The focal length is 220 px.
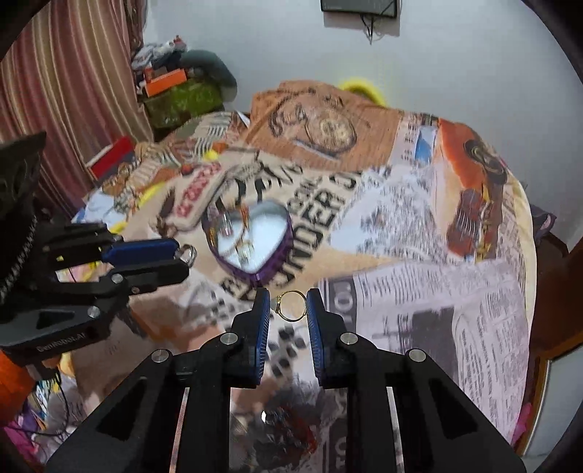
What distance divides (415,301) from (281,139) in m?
0.44

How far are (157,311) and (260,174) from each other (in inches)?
10.46

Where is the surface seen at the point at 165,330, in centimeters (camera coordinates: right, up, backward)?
(-12.7, -9.7, -20.2)

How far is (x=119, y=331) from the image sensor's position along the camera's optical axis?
195mm

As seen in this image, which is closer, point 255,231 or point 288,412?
point 288,412

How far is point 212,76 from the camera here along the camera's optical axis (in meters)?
1.21

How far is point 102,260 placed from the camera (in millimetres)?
119

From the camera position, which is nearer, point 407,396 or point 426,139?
point 407,396

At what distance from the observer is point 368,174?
32.4 centimetres

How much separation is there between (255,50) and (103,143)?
4.149 ft

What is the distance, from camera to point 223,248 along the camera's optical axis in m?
0.25

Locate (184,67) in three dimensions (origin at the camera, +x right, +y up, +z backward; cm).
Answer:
(-65.0, 112.7, -103.5)

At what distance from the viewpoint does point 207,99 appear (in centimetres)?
134.4

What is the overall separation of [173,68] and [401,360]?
5.472ft

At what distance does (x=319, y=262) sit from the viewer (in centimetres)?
24.8

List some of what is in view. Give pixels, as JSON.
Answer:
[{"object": "thin gold ring", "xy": [290, 306]}]

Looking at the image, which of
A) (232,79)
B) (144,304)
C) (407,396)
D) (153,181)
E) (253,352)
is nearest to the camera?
(407,396)

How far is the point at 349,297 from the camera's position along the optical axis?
184 millimetres
